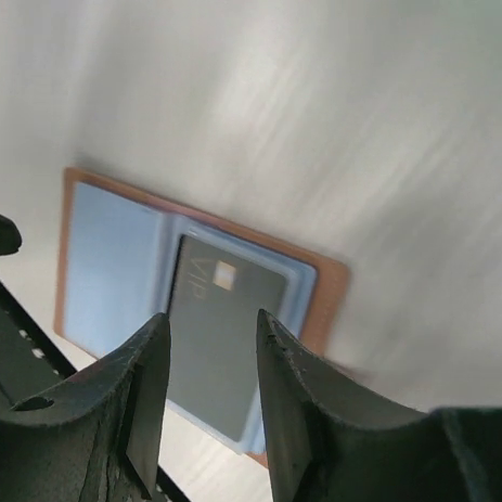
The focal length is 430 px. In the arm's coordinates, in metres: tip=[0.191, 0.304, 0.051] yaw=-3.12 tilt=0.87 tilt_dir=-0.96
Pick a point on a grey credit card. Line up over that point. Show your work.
Grey credit card: at (220, 290)
Where the gripper would land: (256, 301)
Gap right in the image ~ -0.018 m
Gap up in the image ~ 0.002 m
Image right, in the arm's axes = (cos(yaw), sin(yaw)) = (cos(-3.12), sin(-3.12)) = (-1.000, -0.022)
Image up, in the arm's axes = (-sin(yaw), cos(yaw)) = (0.022, -1.000)
Move = gap right * image right + gap up * image up = -0.018 * (-1.000, -0.022) + 0.002 * (0.022, -1.000) = (0.018, -0.002) m
New position = tip + move = (0.191, 0.304) + (0.018, -0.002) = (0.209, 0.302) m
Length of the move = sqrt(0.018**2 + (-0.002)**2) = 0.018 m
Lined up before moving (within 0.02 m)? 0.018 < 0.02, so yes
